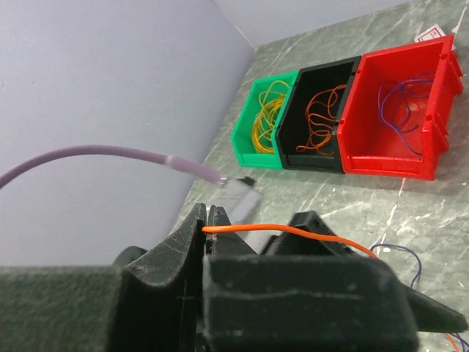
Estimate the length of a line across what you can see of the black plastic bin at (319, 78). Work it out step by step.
True size ≈ 18.4 cm
Edges: (307, 169), (323, 64)
Size in pixels = √((323 − 307)² + (169 − 64)²) = 106 px
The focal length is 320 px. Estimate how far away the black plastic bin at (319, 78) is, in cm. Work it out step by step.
Depth = focal length × true size ÷ size in pixels = 320 × 18.4 ÷ 106 = 55.5 cm
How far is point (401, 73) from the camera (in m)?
0.47
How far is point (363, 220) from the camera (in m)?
0.46
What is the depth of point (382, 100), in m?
0.50
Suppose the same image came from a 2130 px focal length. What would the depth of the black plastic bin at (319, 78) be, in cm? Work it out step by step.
Depth = focal length × true size ÷ size in pixels = 2130 × 18.4 ÷ 106 = 369.7 cm
